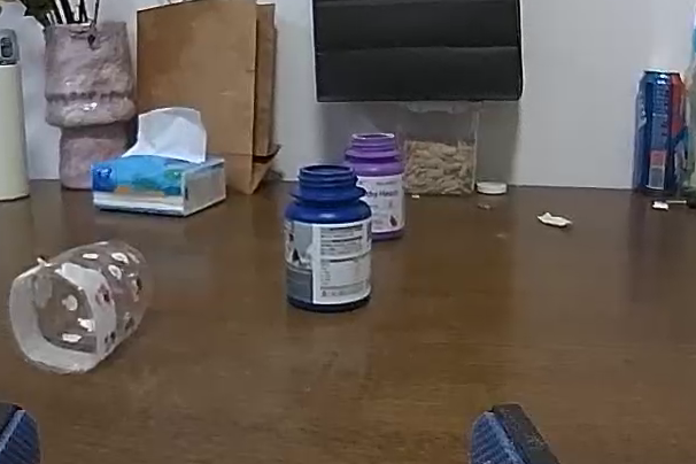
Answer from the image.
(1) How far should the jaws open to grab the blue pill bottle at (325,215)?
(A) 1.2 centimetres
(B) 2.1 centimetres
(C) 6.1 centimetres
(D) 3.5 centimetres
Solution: (C)
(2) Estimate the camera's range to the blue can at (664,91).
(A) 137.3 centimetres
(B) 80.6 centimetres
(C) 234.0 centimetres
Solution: (B)
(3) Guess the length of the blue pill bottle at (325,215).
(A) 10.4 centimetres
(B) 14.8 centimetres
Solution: (A)
